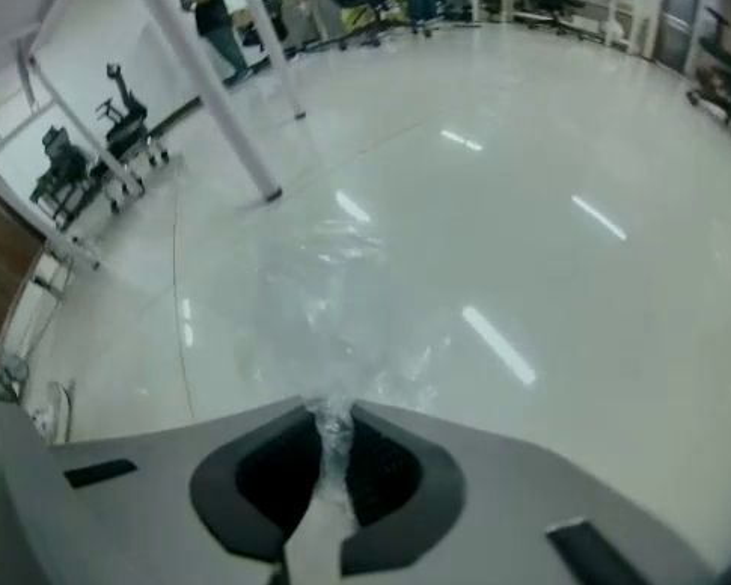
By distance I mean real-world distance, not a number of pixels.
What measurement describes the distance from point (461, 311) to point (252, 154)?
0.313 metres

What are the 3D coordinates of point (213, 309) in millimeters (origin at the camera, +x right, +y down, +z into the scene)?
(-184, 23, 239)

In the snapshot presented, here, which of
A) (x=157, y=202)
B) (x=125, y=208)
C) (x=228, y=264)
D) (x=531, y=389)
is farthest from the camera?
(x=125, y=208)

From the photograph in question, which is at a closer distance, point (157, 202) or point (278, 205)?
point (278, 205)

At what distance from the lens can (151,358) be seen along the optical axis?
0.223 meters

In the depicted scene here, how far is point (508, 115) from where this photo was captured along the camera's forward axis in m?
0.318

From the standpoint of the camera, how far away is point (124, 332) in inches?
10.04

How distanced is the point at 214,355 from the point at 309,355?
0.115 metres

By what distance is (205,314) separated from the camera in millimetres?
238

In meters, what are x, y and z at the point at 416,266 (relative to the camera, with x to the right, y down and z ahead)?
(0.049, -0.025, 0.215)

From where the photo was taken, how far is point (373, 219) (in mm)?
254

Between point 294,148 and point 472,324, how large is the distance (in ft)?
1.446

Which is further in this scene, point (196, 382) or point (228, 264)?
point (228, 264)

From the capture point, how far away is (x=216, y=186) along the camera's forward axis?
398 mm

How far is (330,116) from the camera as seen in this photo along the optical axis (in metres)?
0.438

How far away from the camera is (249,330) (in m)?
0.217

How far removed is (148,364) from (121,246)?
1.593 feet

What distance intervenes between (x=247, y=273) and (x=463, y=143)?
356 mm

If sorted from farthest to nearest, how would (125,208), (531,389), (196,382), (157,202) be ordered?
(125,208) → (157,202) → (196,382) → (531,389)

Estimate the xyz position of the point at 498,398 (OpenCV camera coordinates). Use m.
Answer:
(0.099, 0.077, 0.151)

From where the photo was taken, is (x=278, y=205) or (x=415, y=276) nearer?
(x=415, y=276)

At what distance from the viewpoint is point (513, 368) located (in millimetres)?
158

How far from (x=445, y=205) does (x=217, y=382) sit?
0.310m
